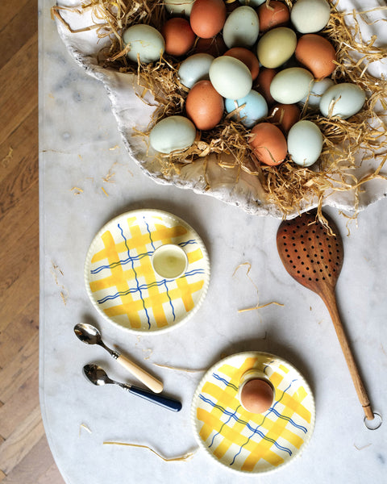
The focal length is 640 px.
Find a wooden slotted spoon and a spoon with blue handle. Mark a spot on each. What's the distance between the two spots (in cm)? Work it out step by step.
Wooden slotted spoon: at (318, 275), depth: about 83.5 cm
Spoon with blue handle: at (144, 394), depth: about 84.8 cm
Offset in the image plane: about 27.7 cm
Depth offset = 84.8 - 83.5 = 1.3 cm
Straight-line distance = sqrt(offset in the image plane^2 + depth offset^2) = sqrt(27.7^2 + 1.3^2) = 27.7 cm
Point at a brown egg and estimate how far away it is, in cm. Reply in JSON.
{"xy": [204, 106], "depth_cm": 72.7}
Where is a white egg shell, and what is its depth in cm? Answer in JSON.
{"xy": [342, 100], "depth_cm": 72.5}
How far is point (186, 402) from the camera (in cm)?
85.4
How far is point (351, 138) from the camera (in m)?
0.75
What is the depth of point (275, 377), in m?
0.84
